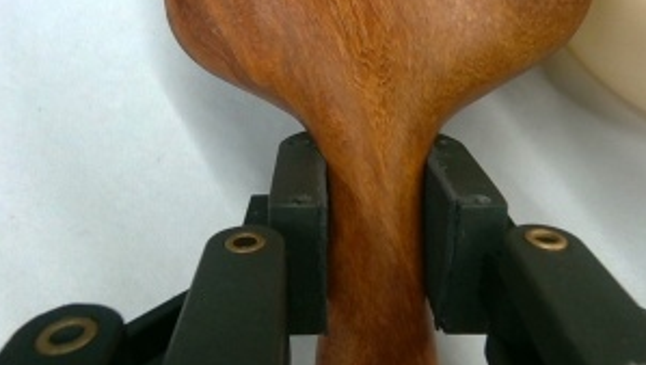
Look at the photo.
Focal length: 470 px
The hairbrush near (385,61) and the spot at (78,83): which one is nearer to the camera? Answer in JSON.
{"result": "hairbrush near (385,61)"}
